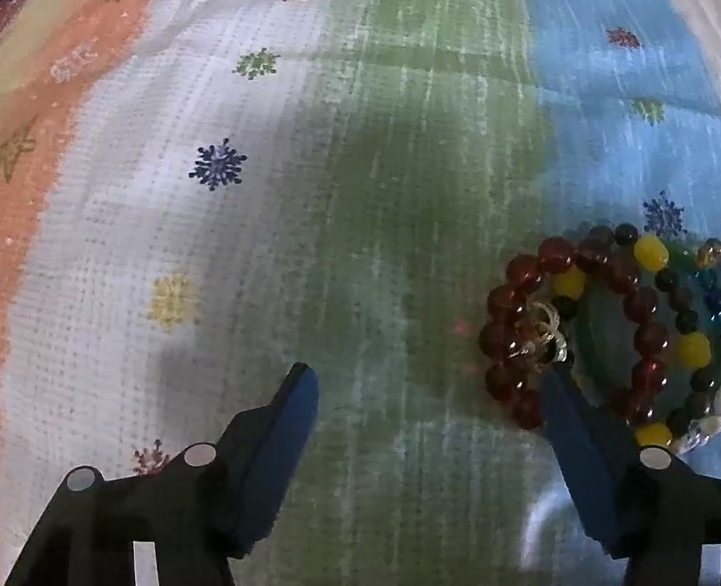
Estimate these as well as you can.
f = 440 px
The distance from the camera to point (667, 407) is 124 millimeters.
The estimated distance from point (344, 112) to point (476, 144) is 56 millimeters.
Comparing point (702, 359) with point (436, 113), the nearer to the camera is point (702, 359).
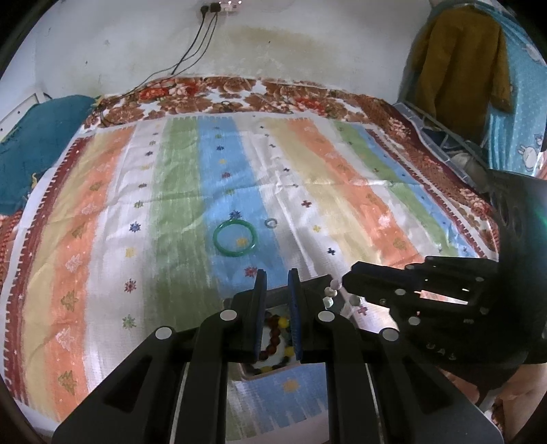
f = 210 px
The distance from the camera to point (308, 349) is 65 millimeters.
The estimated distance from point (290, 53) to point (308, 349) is 1111 millimeters.
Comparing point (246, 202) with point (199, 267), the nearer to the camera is point (199, 267).
